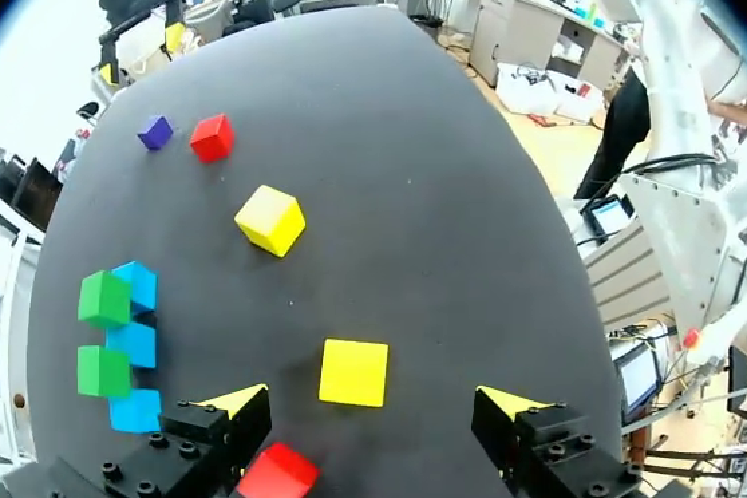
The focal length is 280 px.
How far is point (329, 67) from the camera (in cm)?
26.4
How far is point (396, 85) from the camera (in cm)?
24.5
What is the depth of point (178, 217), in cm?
19.7
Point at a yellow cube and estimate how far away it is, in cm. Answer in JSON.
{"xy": [352, 370], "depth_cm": 12.7}
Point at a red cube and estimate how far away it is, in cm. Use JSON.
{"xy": [277, 478], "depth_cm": 11.1}
